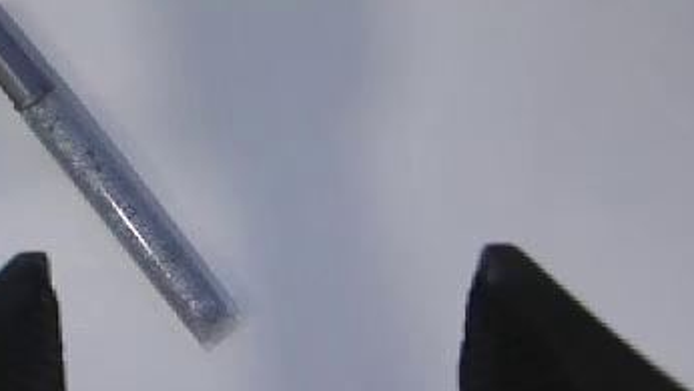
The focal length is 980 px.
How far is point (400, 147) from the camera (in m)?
0.328
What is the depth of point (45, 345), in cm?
10.7
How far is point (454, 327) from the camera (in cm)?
33.7
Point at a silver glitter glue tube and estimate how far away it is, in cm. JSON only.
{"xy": [95, 175], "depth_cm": 30.4}
